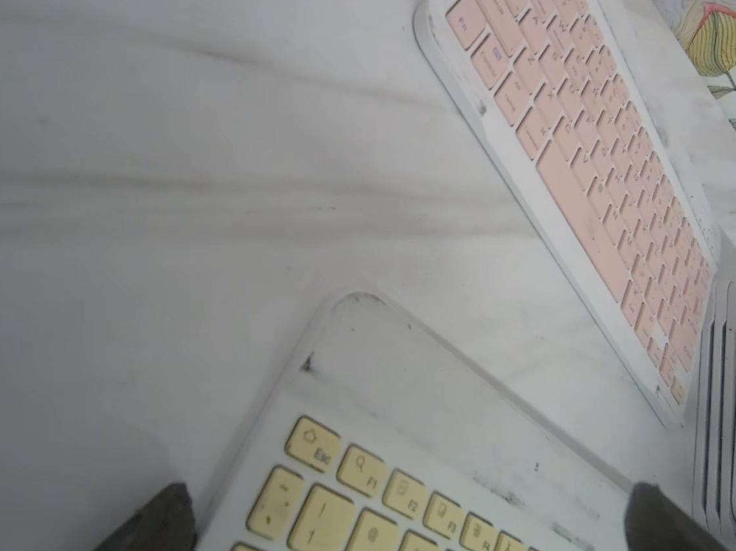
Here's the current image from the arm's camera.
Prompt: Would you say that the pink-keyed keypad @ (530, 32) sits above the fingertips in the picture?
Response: yes

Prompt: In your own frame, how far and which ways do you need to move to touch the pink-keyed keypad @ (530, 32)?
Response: right: 2.0 inches, then up: 3.4 inches, then forward: 6.0 inches

